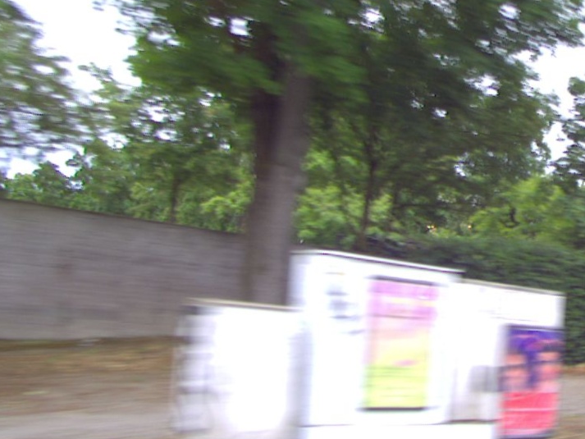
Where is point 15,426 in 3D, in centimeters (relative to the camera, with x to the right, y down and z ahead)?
(-225, 166, 720)

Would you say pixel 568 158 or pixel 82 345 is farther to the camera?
pixel 568 158

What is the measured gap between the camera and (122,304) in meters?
12.1

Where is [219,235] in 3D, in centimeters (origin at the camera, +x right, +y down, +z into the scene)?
(-105, 25, 1290)

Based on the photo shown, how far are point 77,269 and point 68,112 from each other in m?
3.00

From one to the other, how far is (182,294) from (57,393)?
417 centimetres

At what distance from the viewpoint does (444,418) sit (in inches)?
231

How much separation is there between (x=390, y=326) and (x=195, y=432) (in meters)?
1.48

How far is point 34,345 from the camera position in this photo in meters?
11.0

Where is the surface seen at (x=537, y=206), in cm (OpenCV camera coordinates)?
(623, -38, 2031)

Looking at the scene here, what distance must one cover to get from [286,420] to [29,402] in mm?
3804

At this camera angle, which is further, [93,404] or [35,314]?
[35,314]

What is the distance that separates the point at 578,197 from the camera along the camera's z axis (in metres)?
13.3

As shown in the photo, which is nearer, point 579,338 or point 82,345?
point 82,345

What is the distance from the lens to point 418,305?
5732mm

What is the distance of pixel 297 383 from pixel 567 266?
815 centimetres

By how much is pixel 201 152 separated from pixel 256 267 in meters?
14.6

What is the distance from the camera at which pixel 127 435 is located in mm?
6887

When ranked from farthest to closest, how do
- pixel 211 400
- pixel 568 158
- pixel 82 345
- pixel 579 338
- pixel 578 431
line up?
pixel 568 158 > pixel 579 338 > pixel 82 345 > pixel 578 431 > pixel 211 400

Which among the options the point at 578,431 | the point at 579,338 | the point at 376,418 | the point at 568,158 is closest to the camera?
the point at 376,418

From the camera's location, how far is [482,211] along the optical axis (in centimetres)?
2159

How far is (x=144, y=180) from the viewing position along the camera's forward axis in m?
25.8

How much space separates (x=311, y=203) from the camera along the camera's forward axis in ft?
93.4
